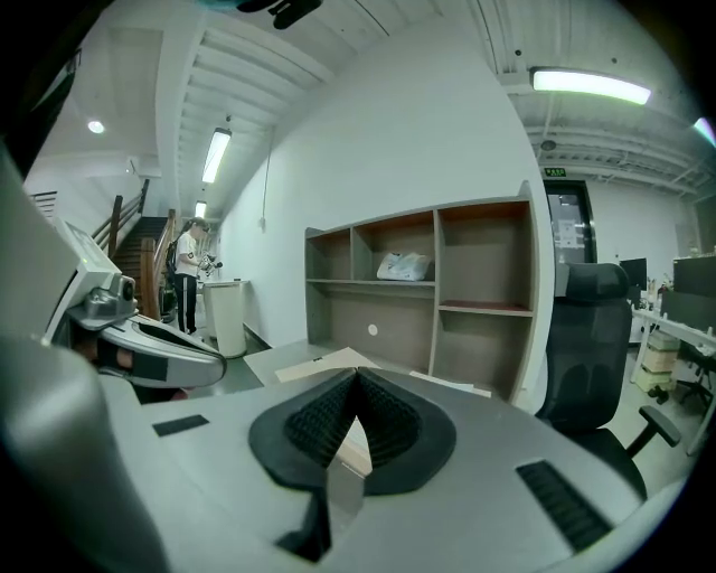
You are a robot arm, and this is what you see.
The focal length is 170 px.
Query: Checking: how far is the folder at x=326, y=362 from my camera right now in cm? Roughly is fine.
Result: 57 cm
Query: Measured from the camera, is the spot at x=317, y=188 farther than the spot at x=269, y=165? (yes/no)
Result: No
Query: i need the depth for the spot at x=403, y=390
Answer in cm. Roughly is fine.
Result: 7 cm
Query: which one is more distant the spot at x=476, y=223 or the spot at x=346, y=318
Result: The spot at x=346, y=318
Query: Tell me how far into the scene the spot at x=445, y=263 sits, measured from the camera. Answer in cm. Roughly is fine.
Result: 51 cm
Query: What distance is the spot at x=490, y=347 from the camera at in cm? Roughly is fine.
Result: 45 cm
